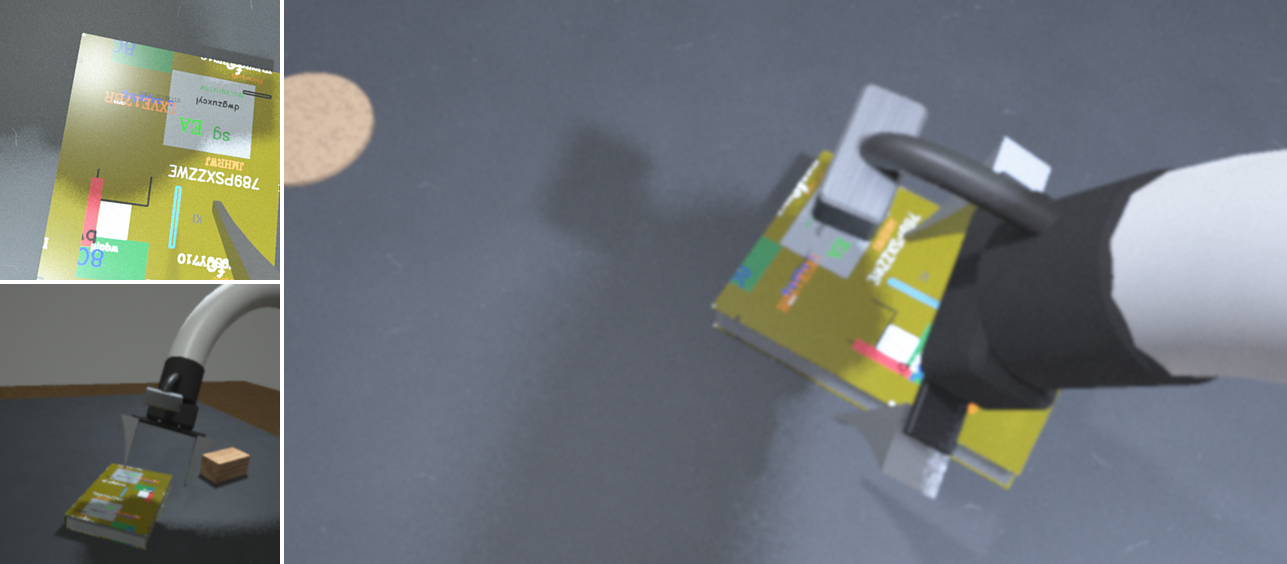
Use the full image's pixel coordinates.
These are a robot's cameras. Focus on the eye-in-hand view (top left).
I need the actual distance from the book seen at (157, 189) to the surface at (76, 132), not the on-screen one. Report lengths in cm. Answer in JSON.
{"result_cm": 5.5}
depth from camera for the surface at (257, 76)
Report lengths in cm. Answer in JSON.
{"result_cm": 18.5}
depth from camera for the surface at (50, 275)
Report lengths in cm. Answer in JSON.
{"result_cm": 15.4}
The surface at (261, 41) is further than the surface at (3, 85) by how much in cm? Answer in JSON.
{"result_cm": 3.8}
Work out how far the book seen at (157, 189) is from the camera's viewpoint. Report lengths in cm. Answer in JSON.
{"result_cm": 16.8}
